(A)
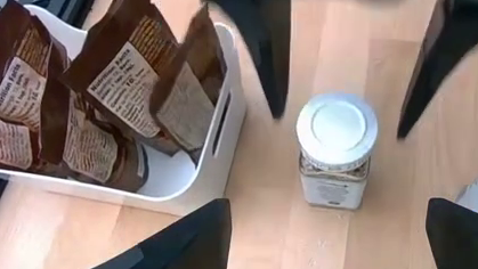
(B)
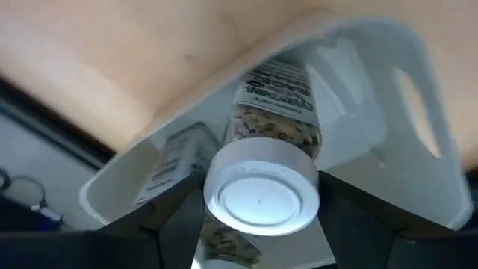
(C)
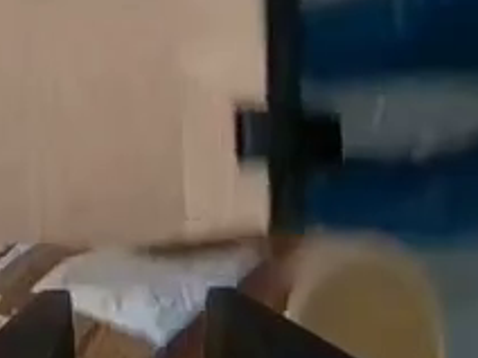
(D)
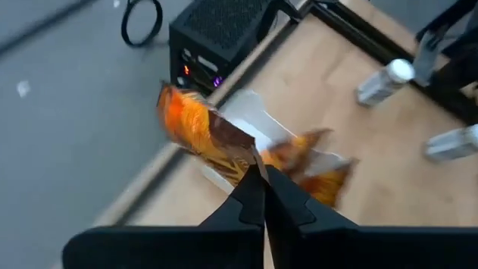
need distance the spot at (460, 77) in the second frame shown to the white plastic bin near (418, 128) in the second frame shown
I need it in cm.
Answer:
4.3 cm
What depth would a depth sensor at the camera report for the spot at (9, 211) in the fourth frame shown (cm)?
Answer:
98.3 cm
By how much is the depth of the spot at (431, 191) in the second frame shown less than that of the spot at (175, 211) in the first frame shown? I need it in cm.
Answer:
14.3 cm
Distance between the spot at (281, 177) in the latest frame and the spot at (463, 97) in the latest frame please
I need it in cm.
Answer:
72.8 cm
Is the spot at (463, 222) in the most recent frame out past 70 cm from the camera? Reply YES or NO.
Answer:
NO
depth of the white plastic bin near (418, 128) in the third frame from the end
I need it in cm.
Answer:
18.8 cm
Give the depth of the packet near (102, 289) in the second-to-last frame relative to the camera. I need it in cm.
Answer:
18.8 cm
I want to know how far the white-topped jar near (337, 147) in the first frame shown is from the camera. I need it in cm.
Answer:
19.0 cm
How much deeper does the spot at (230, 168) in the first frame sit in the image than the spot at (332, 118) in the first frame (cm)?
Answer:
11.0 cm
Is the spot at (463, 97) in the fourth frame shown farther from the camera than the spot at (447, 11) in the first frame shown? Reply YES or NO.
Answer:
YES
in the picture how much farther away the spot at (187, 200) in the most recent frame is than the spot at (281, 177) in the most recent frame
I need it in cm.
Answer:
27.6 cm
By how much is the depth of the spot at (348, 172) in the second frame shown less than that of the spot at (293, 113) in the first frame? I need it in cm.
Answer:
12.1 cm
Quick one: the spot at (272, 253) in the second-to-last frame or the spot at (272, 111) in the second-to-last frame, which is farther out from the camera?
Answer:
the spot at (272, 111) in the second-to-last frame
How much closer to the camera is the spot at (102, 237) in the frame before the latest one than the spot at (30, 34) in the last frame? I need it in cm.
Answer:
100.5 cm
